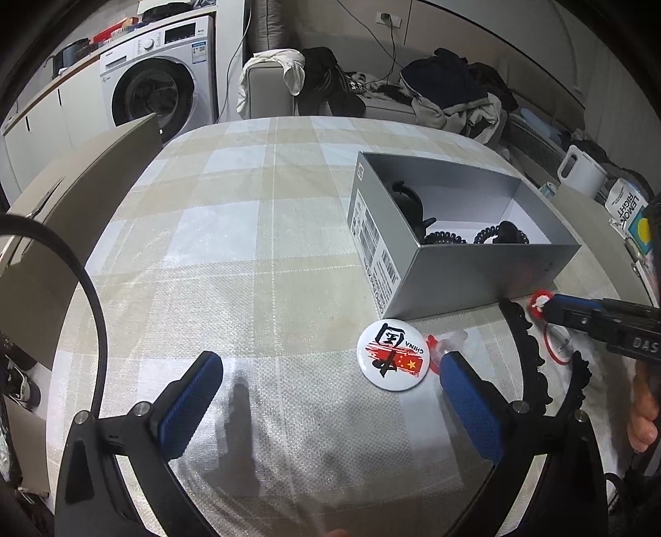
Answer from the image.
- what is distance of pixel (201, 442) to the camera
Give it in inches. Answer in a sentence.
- Along the camera's viewing axis, pixel (201, 442) is 3.8 in out.
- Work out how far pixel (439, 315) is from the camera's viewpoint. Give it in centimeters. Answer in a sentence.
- The distance between the lens and pixel (439, 315) is 15.8 cm.
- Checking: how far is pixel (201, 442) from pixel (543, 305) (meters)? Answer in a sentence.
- The 3D distance between pixel (201, 442) and pixel (543, 305) comes to 0.244 m.
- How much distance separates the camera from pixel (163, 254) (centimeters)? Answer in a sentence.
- Pixel (163, 254) has a depth from the camera of 17.0 cm.
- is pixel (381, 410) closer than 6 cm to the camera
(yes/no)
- no
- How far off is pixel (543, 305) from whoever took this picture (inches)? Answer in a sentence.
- Pixel (543, 305) sits 5.8 in from the camera.
